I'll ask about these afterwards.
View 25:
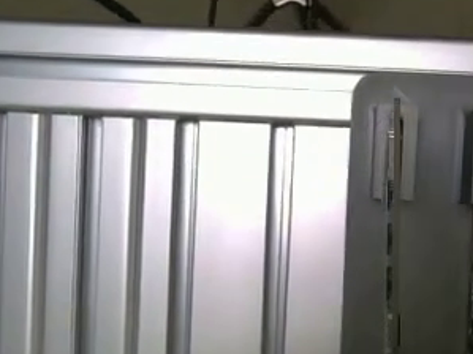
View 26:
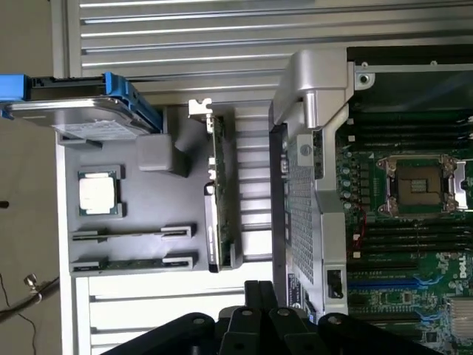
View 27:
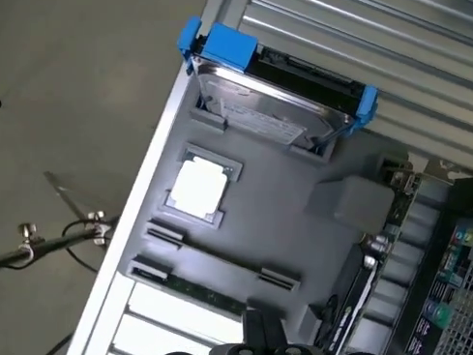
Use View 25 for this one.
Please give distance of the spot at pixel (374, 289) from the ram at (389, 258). 15 mm
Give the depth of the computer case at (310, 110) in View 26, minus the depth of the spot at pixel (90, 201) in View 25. -62 mm
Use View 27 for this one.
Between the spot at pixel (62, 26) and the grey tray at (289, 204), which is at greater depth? the spot at pixel (62, 26)
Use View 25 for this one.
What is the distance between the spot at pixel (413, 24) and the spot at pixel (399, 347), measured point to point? 938 mm
